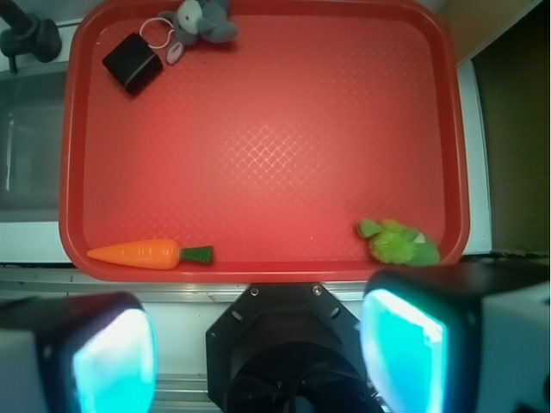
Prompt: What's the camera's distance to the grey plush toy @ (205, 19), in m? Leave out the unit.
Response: 0.26

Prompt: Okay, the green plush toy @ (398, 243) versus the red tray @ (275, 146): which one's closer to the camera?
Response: green plush toy

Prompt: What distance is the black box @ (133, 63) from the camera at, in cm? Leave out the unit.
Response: 27

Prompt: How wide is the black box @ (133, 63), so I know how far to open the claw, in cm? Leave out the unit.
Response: 5

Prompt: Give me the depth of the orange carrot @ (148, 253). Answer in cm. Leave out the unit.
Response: 26

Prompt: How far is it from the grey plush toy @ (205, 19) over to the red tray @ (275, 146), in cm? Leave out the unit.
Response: 14

